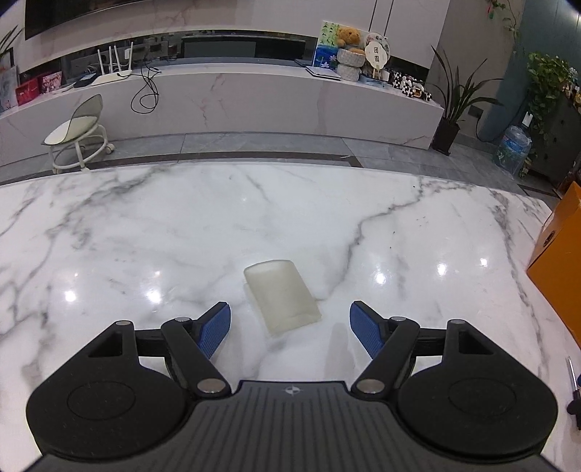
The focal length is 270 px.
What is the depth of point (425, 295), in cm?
20.4
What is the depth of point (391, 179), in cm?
32.2
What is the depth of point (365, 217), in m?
0.260
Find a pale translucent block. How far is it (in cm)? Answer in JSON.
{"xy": [281, 296], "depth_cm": 18.5}
